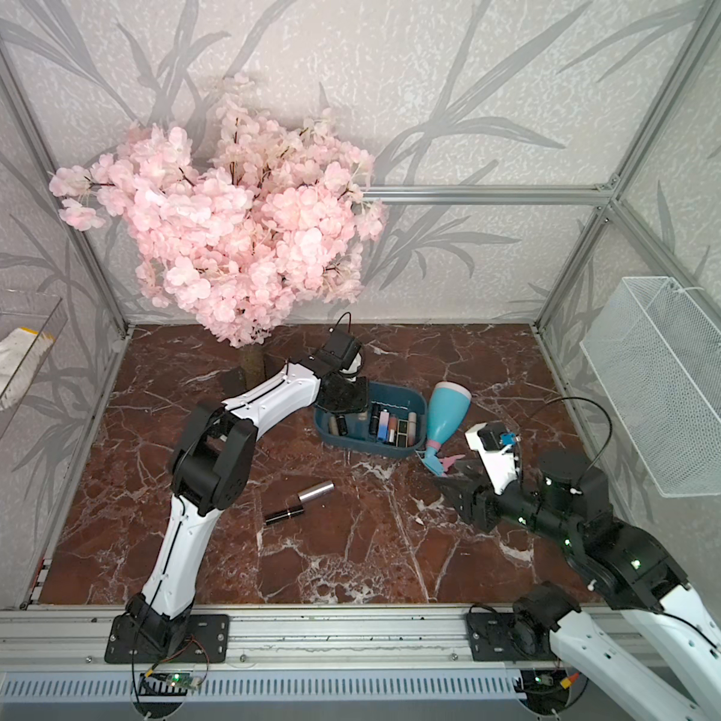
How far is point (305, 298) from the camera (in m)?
0.78
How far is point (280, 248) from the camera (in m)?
0.69
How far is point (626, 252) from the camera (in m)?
0.96
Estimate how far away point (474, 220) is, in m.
1.04
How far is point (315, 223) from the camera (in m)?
0.66
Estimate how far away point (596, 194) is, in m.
0.95
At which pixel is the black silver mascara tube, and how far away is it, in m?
(289, 513), 0.875 m
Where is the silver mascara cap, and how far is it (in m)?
(323, 489), 0.910 m
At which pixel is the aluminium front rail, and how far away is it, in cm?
(259, 639), 76.1 cm
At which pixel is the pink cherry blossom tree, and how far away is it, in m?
(243, 226), 0.680 m
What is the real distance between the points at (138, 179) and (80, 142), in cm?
54.0
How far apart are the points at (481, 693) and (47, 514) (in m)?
0.89
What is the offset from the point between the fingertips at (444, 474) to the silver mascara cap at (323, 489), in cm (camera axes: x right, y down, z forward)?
-18.7, 8.3, 20.6
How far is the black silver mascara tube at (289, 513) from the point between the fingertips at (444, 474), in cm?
32.9
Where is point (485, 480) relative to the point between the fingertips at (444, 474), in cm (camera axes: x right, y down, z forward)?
2.7, -1.6, -9.9
